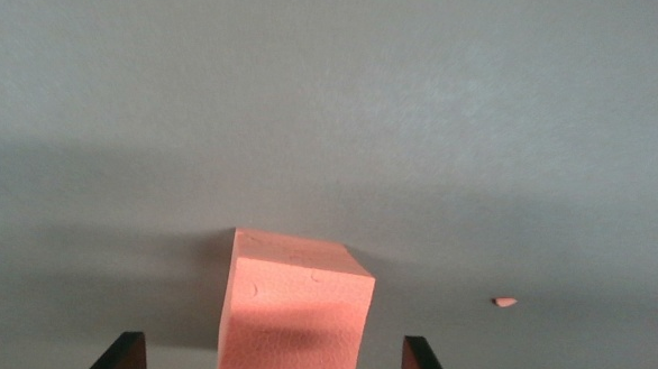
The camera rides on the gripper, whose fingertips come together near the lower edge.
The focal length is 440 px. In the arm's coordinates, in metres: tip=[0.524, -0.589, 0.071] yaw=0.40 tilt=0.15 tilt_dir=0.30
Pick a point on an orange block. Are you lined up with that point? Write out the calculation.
Orange block: pixel (296, 298)
Where the gripper would land: (272, 346)
Error right in the image ≈ 0.010 m
Error up in the image ≈ 0.019 m
Image right, in the arm's axes = (cos(yaw), sin(yaw)) = (cos(0.40), sin(0.40)) = (0.921, 0.389)
Image up, in the arm's axes = (-sin(yaw), cos(yaw)) = (-0.389, 0.921)
Move = error right * image right + error up * image up = 0.010 * (0.921, 0.389) + 0.019 * (-0.389, 0.921) = (0.002, 0.021) m
New position = tip + move = (0.524, -0.589) + (0.002, 0.021) = (0.526, -0.568) m
Distance to move = sqrt(0.002^2 + 0.021^2) = 0.021 m
Lined up (within 0.02 m)? 0.021 >= 0.02, so no
